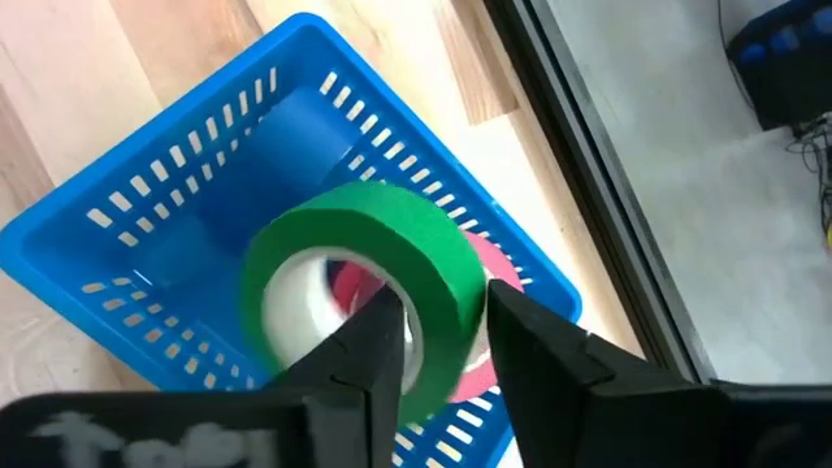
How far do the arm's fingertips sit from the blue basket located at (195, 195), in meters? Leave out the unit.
0.11
